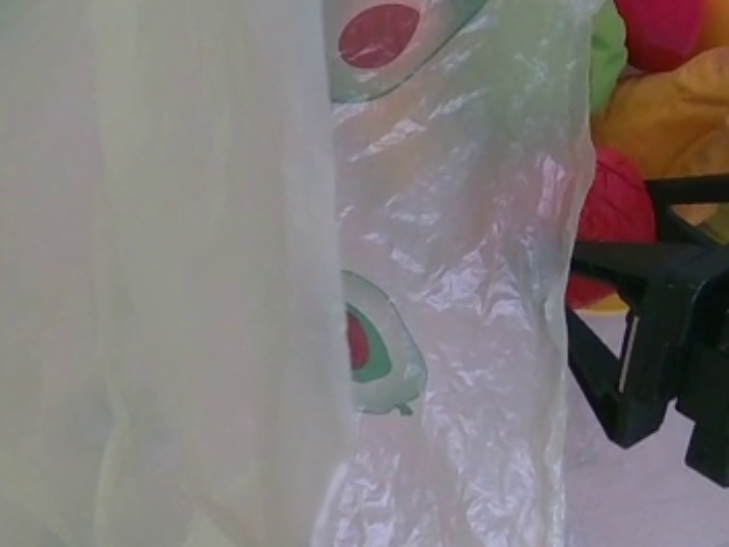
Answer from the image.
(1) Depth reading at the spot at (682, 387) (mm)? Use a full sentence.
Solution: The distance between the lens and the spot at (682, 387) is 245 millimeters.
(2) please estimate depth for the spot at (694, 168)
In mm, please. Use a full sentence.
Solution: The spot at (694, 168) is at a depth of 335 millimeters.
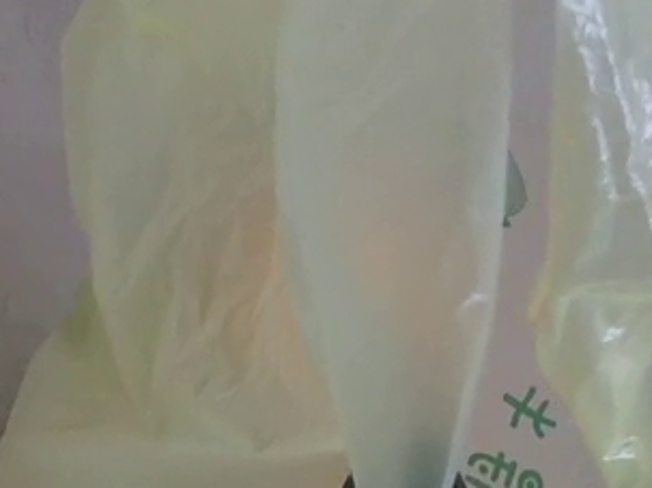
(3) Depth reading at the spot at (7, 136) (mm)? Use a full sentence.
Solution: The distance between the lens and the spot at (7, 136) is 431 millimeters.
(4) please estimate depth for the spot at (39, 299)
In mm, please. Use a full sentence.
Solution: The spot at (39, 299) is at a depth of 420 millimeters.
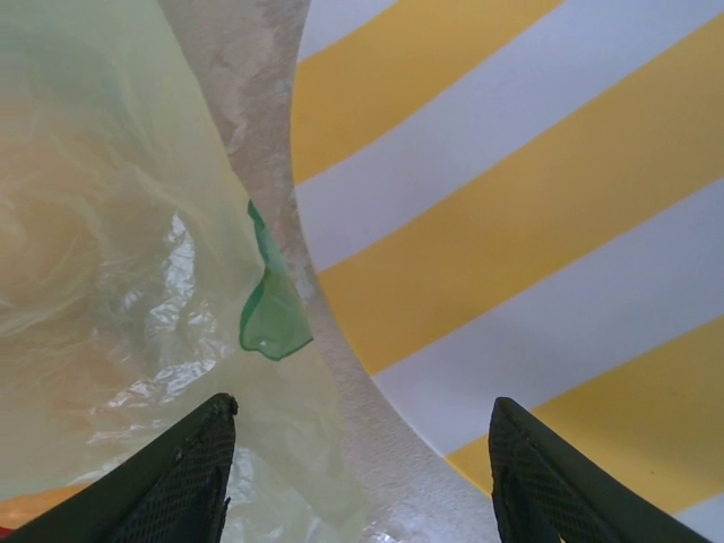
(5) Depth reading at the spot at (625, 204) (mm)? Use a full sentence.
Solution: The distance between the lens and the spot at (625, 204) is 116 millimeters.
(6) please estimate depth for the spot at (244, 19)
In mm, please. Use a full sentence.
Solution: The spot at (244, 19) is at a depth of 172 millimeters.
